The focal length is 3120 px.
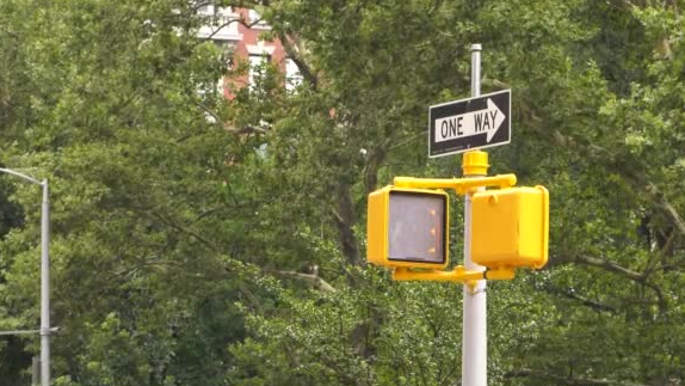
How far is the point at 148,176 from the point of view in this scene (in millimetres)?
59320

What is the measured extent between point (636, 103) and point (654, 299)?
508 inches

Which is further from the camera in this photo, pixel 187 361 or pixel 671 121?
pixel 187 361

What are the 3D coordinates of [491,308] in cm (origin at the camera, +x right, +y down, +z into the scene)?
(201, 157, 4222)

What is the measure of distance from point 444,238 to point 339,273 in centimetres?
3829

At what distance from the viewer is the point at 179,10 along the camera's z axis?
182 ft

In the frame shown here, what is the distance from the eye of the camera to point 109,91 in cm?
5636

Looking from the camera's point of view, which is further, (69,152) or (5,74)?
(5,74)

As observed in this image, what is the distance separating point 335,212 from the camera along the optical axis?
192ft

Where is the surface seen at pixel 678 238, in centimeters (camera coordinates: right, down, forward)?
(550, 74, 5106)

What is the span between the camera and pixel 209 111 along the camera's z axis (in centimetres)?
6103

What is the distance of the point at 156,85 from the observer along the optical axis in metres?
56.1

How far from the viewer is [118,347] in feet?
212

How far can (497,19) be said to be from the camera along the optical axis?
4478cm

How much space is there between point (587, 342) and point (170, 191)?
1020cm

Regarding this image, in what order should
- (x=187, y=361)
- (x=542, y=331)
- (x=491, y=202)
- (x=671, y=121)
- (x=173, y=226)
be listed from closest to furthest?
(x=491, y=202), (x=671, y=121), (x=542, y=331), (x=173, y=226), (x=187, y=361)

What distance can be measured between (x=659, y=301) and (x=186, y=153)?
1035 cm

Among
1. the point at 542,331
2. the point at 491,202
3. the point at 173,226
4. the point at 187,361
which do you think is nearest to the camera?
the point at 491,202

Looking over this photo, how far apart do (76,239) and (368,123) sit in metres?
11.6

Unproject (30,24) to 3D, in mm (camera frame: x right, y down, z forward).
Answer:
(-7559, -4076, 75522)

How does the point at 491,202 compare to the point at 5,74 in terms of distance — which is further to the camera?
the point at 5,74

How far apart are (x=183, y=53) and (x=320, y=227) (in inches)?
159

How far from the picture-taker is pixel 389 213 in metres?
16.4
